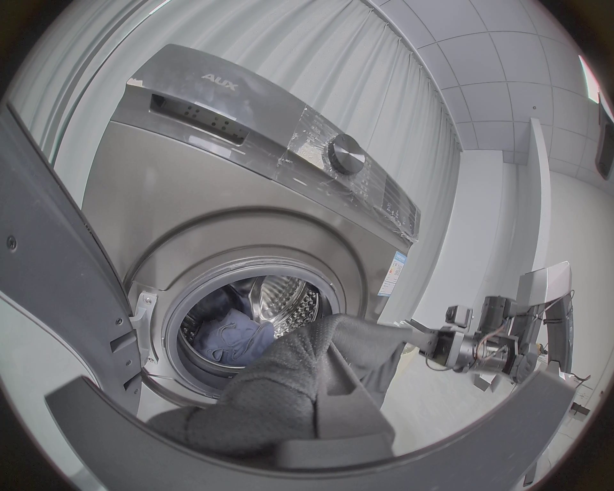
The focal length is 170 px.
Pixel <432, 239> — depth (centimeters)? Answer: 177.3 cm.
Need the closer of pixel <281, 267> and pixel <229, 217> to the camera. Answer: Pixel <229, 217>.
Would pixel <235, 162> be more than 30 cm from the camera in this shot? Answer: No.
Which is more close to camera, pixel <374, 230> or pixel <392, 104>? Answer: Pixel <374, 230>.
Estimate, in the real 3D scene, the distance from pixel <229, 217> to pixel <374, 230>. (Unit: centimeters) Answer: 24.0 cm.
How far back from the lens is pixel <371, 224> (centimeters)? Answer: 28.2 cm.
